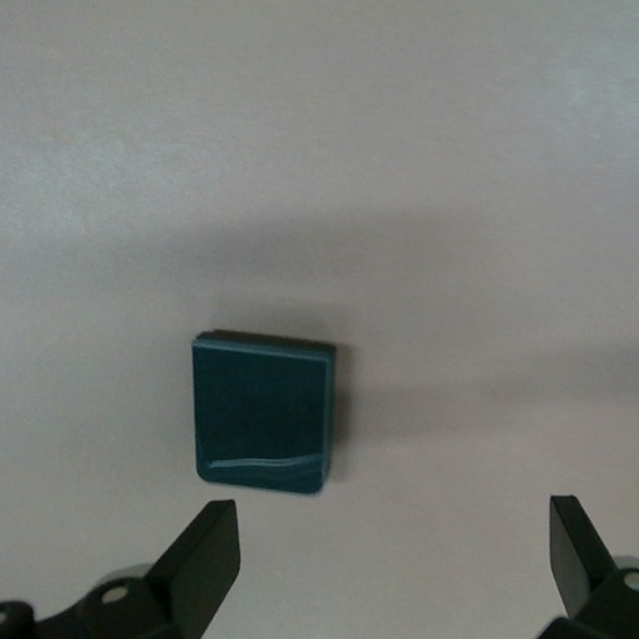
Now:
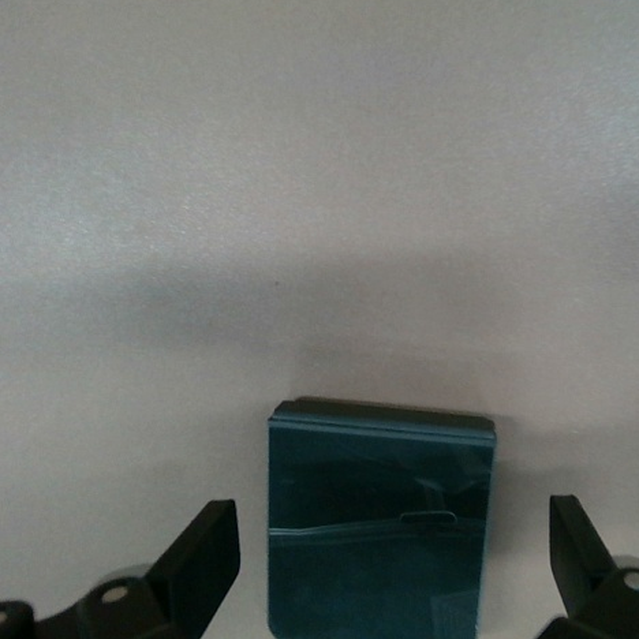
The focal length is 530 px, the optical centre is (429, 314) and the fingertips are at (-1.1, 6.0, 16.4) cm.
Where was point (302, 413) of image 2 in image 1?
[219, 340]
